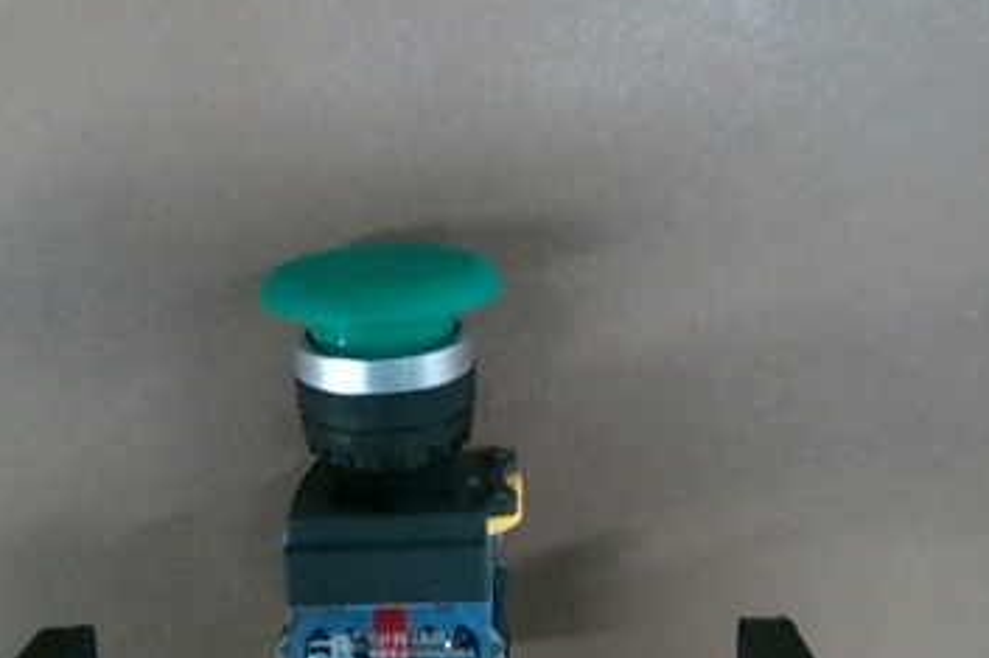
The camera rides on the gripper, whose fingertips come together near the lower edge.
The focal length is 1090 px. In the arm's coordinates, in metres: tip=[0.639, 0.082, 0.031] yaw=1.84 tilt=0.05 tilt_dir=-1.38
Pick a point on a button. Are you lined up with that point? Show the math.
Button: at (388, 441)
Spot straight below the gripper: (427, 607)
Offset right in the picture ≈ -0.006 m
Offset up in the picture ≈ 0.027 m
Picture right, in the arm's axes = (cos(yaw), sin(yaw)) = (cos(1.84), sin(1.84)) = (-0.266, 0.964)
Picture up, in the arm's axes = (-sin(yaw), cos(yaw)) = (-0.964, -0.266)
Move = offset right × picture right + offset up × picture up = -0.006 × (-0.266, 0.964) + 0.027 × (-0.964, -0.266) = (-0.024, -0.013) m
New position = tip + move = (0.639, 0.082) + (-0.024, -0.013) = (0.615, 0.069) m
Length of the move = √((-0.024)² + (-0.013)²) = 0.027 m
Lined up (within 0.02 m)? 0.027 ≥ 0.02, so no
